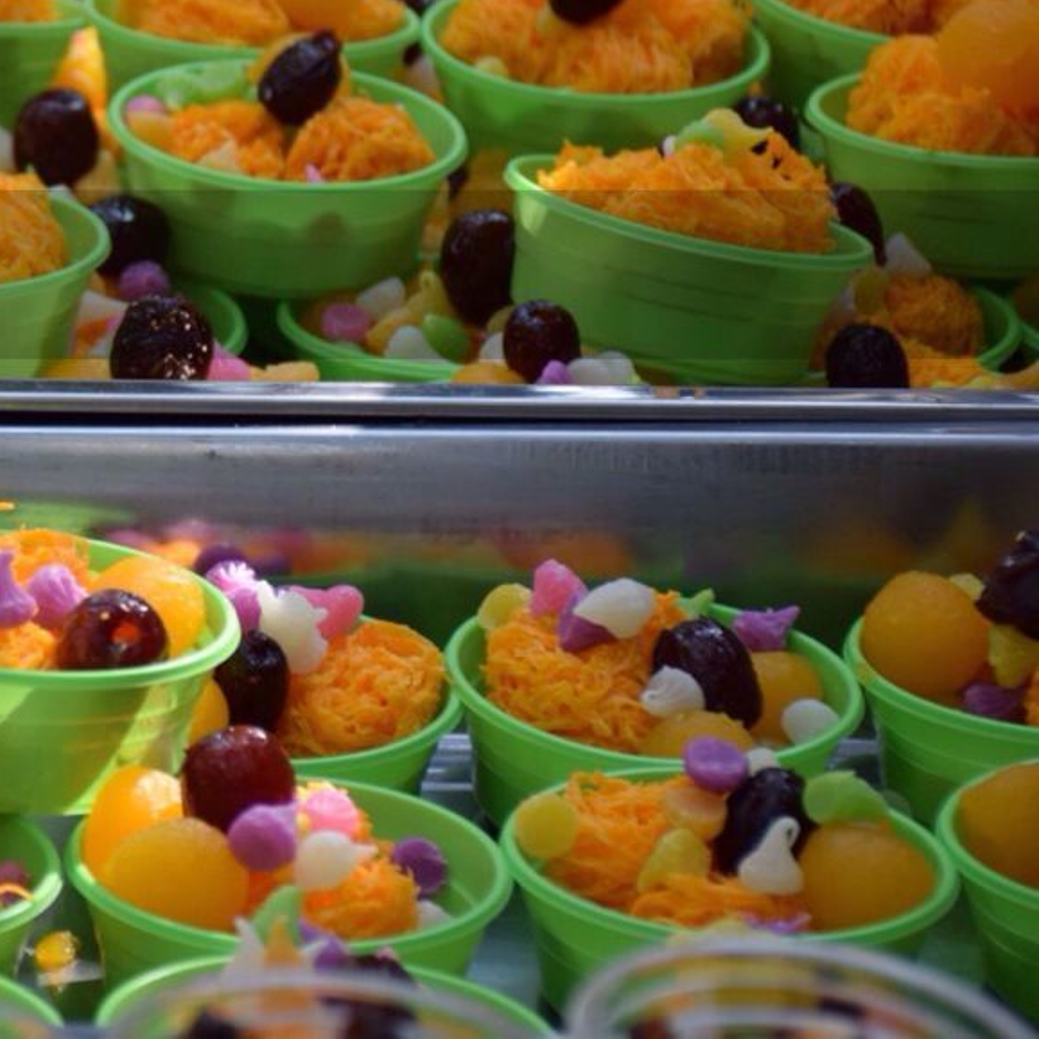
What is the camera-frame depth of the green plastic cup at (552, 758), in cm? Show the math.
Opposite edges: (463, 726), (851, 668)
Actual size across the line of sight: about 6.2 cm
Apparent size = sqrt((851 - 463)^2 + (726 - 668)^2) = 392 px
Focal length: about 7100 px
Depth = focal length * actual size / apparent size = 7100 * 6.2 / 392 = 112.3 cm
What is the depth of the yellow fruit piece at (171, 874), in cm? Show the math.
Opposite edges: (106, 855), (248, 908)
Actual size across the line of sight: about 2.3 cm
Apparent size = sqrt((248 - 106)^2 + (908 - 855)^2) = 152 px
Depth = focal length * actual size / apparent size = 7100 * 2.3 / 152 = 107.4 cm
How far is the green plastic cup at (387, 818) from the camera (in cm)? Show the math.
Opposite edges: (75, 888), (509, 874)
Actual size across the line of sight: about 6.6 cm
Apparent size = sqrt((509 - 75)^2 + (888 - 874)^2) = 434 px
Depth = focal length * actual size / apparent size = 7100 * 6.6 / 434 = 108.0 cm
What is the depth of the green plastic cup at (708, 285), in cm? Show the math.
Opposite edges: (503, 181), (871, 262)
Actual size across the line of sight: about 6.4 cm
Apparent size = sqrt((871 - 503)^2 + (262 - 181)^2) = 377 px
Depth = focal length * actual size / apparent size = 7100 * 6.4 / 377 = 120.5 cm
